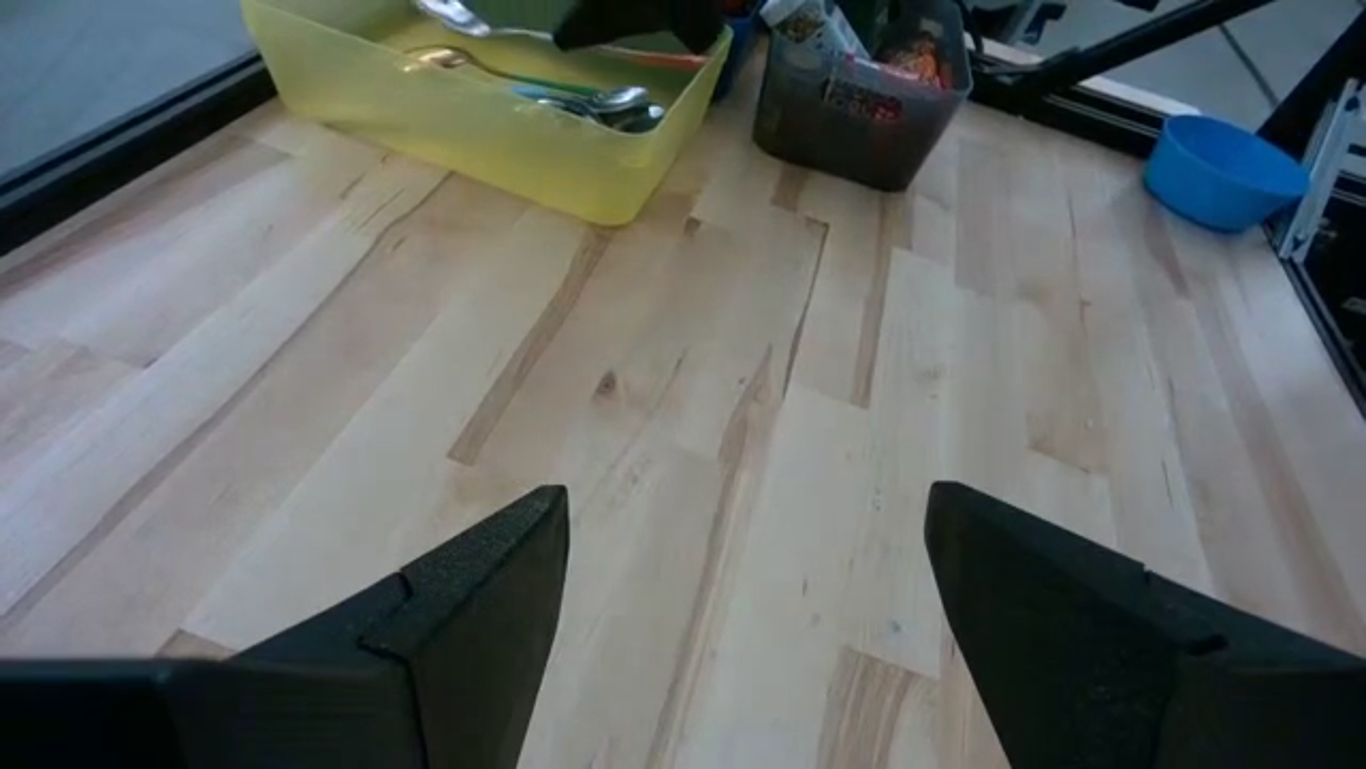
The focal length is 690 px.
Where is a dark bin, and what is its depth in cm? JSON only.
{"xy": [850, 120], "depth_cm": 47.0}
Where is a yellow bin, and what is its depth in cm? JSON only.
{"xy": [449, 116], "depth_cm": 38.7}
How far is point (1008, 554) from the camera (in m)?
0.08
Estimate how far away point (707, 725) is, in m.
0.24
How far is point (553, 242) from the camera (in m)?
0.39
